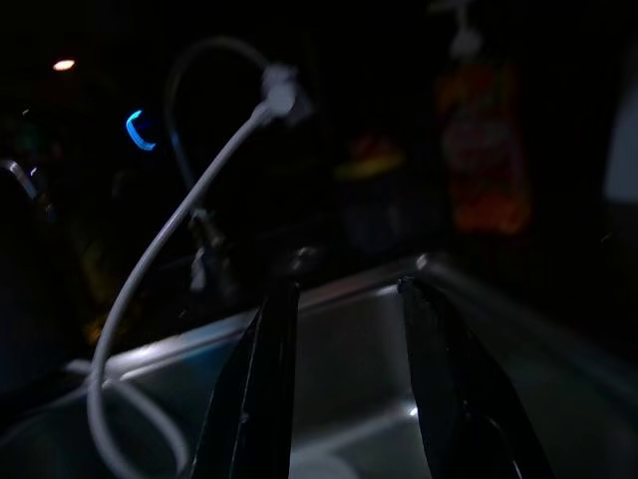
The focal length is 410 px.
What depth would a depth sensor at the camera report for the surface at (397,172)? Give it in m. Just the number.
0.530
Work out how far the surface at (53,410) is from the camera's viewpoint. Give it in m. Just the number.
0.439
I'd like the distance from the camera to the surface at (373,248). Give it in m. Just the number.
0.550
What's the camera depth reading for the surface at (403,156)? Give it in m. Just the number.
0.528
